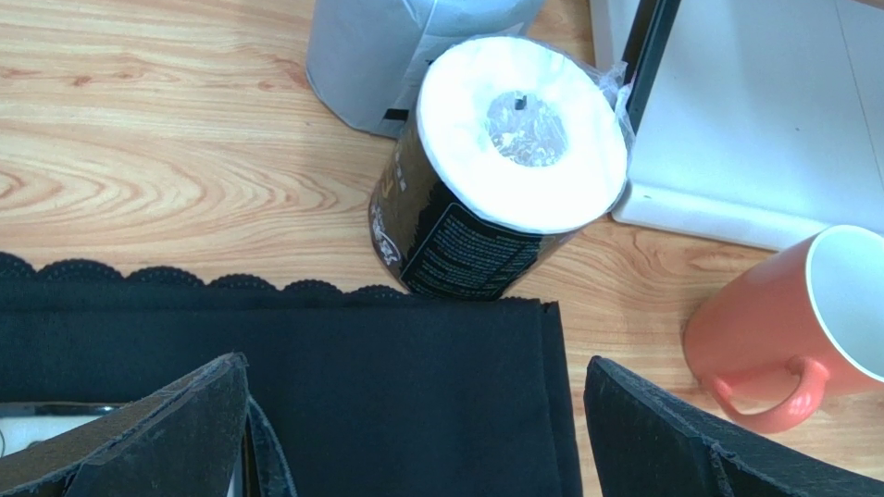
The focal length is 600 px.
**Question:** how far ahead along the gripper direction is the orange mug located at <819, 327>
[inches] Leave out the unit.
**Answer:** 3.4

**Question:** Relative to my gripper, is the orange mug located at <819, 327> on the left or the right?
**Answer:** right

